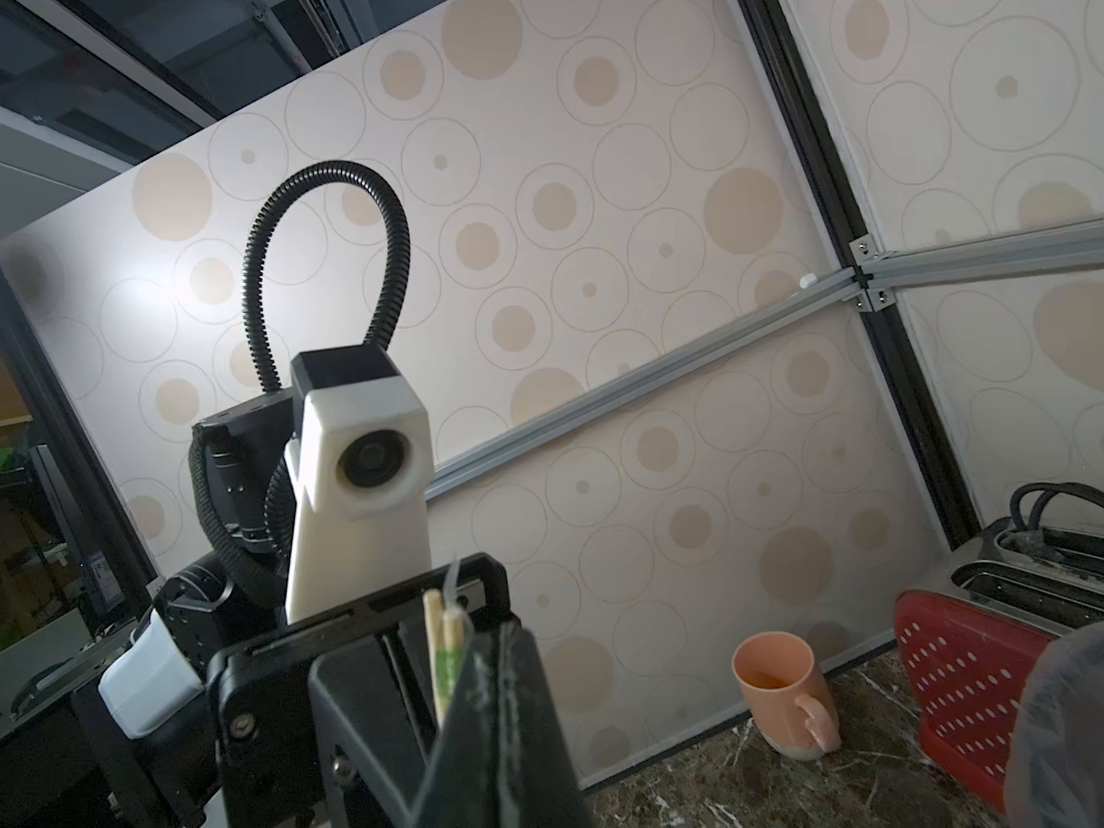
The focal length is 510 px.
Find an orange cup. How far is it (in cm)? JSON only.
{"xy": [775, 670], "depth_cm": 61.6}
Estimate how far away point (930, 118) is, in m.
0.514
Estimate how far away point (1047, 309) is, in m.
0.485
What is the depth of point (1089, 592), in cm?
38.7
